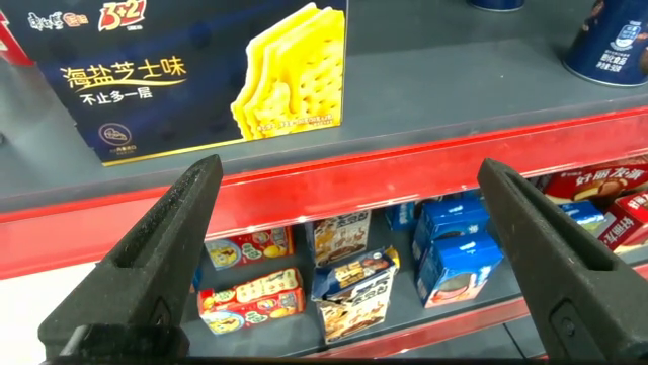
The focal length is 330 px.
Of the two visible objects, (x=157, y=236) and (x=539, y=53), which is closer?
(x=157, y=236)

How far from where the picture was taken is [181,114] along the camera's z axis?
0.19 m

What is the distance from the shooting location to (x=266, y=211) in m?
0.21

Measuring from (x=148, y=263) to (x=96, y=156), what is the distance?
169 mm

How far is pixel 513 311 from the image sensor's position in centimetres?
58.9

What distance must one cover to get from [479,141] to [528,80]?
9.0 centimetres

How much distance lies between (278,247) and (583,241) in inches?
21.42

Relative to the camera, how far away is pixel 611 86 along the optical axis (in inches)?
10.43

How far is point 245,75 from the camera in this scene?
0.614ft

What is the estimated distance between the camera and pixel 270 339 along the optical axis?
533 millimetres

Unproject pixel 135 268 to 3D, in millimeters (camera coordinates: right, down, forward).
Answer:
(-45, 19, 78)

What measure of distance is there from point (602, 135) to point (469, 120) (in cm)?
10.5

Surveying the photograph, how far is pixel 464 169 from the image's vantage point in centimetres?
23.3

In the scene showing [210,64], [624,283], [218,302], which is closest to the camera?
[624,283]

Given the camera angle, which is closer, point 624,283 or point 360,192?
point 624,283

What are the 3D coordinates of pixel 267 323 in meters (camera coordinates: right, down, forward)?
(-0.098, 0.223, 0.546)

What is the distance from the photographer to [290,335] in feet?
1.76
